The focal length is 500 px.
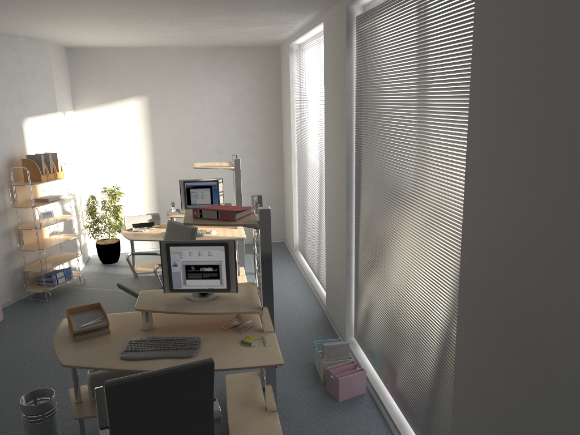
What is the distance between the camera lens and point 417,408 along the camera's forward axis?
3.20 meters

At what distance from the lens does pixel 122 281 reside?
16.0ft

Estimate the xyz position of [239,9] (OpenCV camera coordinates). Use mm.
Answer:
(-437, -1796, 4333)

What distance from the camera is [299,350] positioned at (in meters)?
4.57

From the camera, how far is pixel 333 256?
492cm

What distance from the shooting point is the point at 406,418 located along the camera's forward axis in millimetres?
3393

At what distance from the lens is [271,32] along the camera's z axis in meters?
5.85

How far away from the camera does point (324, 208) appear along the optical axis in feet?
17.8

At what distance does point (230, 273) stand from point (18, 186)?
3.66m

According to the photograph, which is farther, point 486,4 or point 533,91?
point 486,4

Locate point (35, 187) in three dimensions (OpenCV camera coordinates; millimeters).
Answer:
(-3040, -356, 6012)

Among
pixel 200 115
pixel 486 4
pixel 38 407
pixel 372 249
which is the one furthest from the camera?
pixel 200 115

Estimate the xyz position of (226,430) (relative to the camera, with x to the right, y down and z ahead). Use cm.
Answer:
(-44, 148, 348)

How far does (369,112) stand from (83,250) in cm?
511

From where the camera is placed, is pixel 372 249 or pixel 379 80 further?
pixel 372 249

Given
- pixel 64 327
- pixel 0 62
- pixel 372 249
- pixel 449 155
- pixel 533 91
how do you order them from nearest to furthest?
pixel 533 91, pixel 449 155, pixel 64 327, pixel 372 249, pixel 0 62

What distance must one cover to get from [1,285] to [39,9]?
3.18 meters

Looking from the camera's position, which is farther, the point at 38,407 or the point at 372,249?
the point at 372,249

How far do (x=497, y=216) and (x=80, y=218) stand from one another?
6.38 meters

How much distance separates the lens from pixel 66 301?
584 centimetres

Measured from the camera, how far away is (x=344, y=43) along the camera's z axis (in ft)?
13.4

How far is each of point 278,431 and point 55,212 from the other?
14.4 ft

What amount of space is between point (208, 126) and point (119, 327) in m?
4.57
